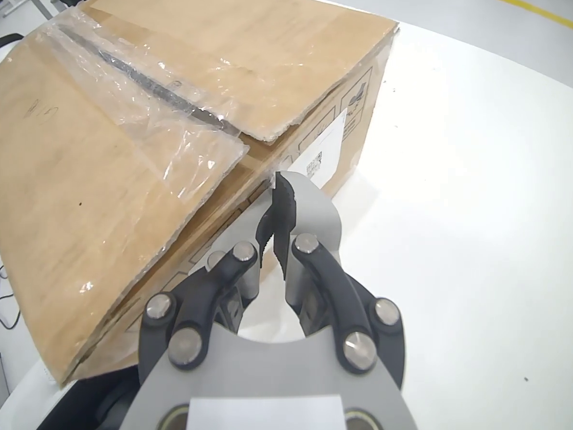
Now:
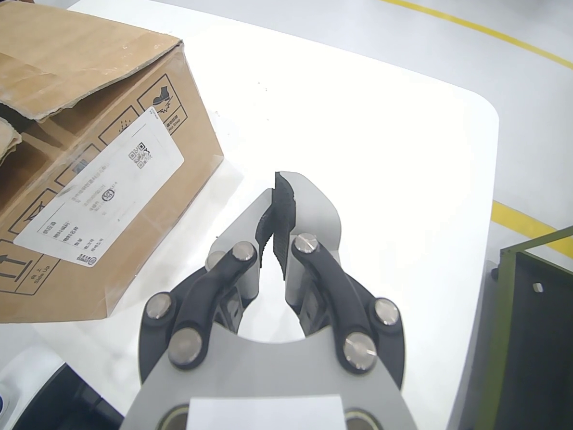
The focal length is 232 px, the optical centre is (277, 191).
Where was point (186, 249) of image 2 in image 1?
hidden
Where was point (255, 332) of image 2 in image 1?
hidden
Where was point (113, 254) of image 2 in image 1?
hidden
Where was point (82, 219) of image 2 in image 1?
hidden
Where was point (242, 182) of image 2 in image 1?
[378, 201]
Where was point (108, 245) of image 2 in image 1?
hidden
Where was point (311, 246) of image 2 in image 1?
moved
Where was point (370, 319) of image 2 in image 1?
on the gripper
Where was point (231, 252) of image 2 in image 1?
on the gripper
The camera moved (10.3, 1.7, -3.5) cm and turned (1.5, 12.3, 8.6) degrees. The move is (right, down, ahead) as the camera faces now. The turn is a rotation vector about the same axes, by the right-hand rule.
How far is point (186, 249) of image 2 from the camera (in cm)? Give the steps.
Match in image 1: hidden, so can't triangulate
Estimated depth ≈ 27.3 cm
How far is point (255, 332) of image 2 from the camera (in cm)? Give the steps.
Match in image 1: hidden, so can't triangulate
Estimated depth ≈ 23.2 cm
